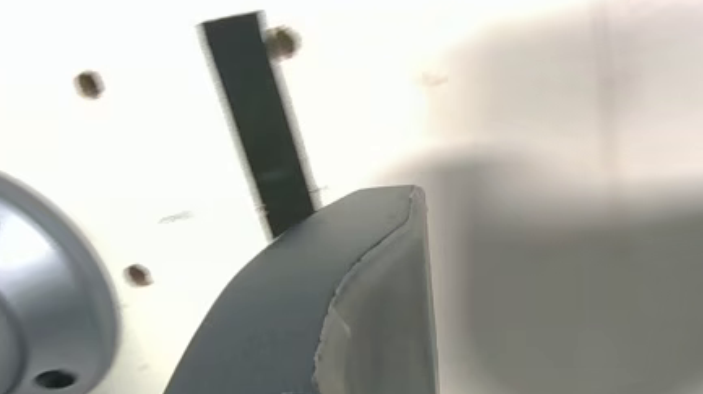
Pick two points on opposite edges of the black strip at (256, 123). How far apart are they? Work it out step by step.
Real span ≈ 1.8 cm
Opposite edges: (235, 130), (288, 115)
Apparent span = √((288 − 235)² + (130 − 115)²) = 55 px
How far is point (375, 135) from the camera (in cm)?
19.1
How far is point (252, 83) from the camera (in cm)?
18.8
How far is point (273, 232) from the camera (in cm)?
21.0
